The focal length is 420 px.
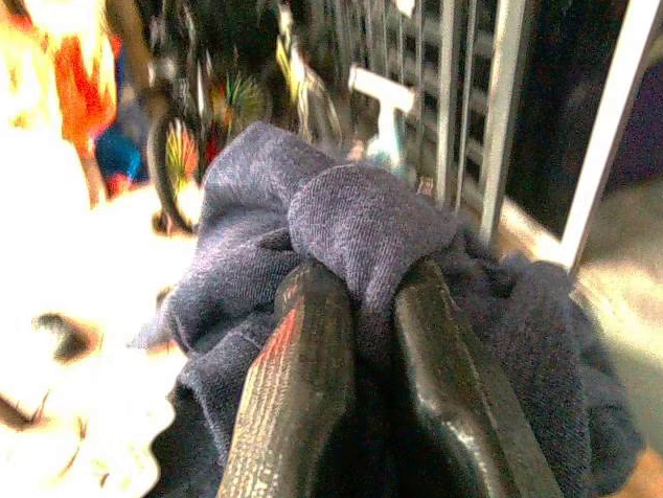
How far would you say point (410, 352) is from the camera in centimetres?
6.3

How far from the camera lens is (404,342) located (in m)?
0.064

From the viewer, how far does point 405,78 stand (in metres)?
1.161

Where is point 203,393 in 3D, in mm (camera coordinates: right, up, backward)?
(-24, -27, -81)

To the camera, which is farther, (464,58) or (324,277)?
(464,58)

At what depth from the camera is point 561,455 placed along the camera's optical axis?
0.240ft

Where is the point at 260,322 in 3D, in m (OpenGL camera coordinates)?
(-0.016, -0.016, -0.095)

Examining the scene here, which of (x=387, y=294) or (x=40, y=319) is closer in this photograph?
(x=387, y=294)

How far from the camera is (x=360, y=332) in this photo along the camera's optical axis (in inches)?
2.81

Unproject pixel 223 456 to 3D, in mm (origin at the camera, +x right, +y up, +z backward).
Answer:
(-19, -36, -75)

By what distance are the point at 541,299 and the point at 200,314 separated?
79 millimetres

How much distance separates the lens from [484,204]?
0.998 m

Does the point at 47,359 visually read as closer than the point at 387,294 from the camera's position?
No

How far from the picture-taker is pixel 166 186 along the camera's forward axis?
1.125 meters

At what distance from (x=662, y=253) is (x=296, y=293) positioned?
1.195 meters

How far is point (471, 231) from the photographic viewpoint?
5.10 inches

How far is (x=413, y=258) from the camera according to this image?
0.075m

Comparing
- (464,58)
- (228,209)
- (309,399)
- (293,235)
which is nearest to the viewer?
(309,399)

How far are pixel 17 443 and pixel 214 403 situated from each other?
110.0cm

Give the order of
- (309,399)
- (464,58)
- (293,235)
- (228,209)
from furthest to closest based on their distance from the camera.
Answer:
(464,58)
(228,209)
(293,235)
(309,399)

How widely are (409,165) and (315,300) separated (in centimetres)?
119.6

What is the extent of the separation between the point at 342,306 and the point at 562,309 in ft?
0.168

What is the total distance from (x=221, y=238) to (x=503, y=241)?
105.6cm
